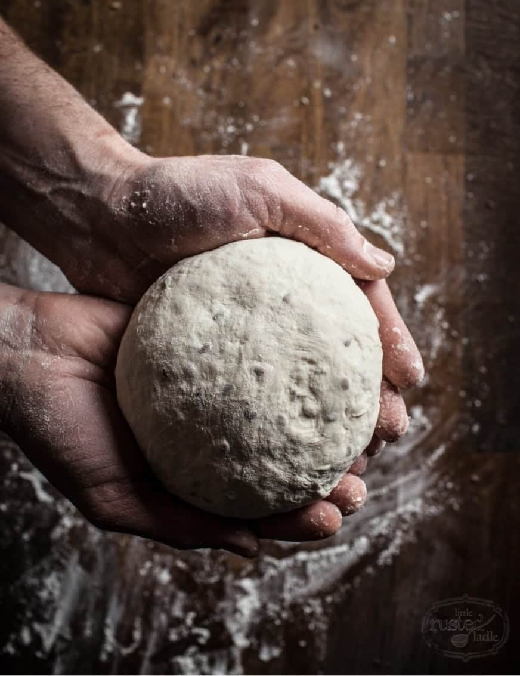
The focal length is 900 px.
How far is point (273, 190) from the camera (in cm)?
48.6
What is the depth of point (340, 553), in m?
0.627
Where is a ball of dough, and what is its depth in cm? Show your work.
Location: (251, 377)
Edges: (217, 513), (287, 241)
Size in the image = √((287 − 217)² + (513 − 241)²) = 281 px
True size ≈ 14.5 cm
Distance = focal length × true size ÷ size in the image = 900 × 14.5 ÷ 281 = 46.4 cm
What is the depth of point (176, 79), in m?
0.661
